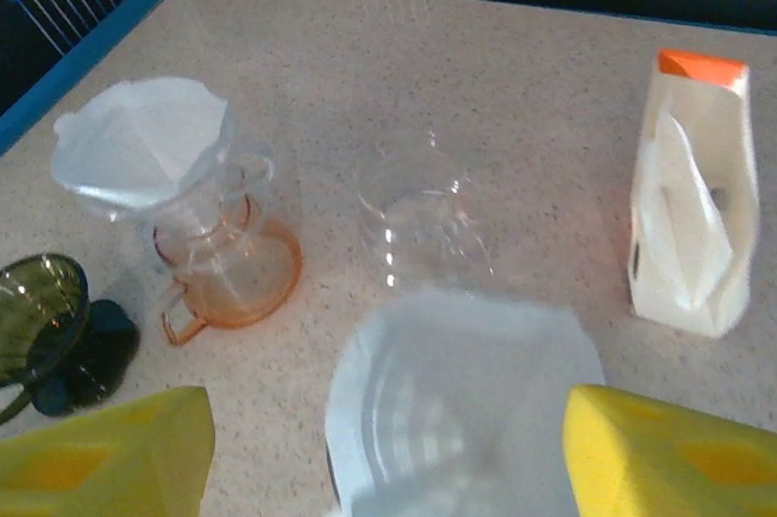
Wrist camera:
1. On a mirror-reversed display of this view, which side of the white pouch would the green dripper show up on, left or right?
right
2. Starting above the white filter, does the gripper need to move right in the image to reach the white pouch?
yes
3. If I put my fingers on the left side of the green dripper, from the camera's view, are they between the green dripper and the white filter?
no
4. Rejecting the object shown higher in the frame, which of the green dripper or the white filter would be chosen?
the green dripper
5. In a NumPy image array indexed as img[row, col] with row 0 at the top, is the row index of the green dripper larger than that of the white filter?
yes
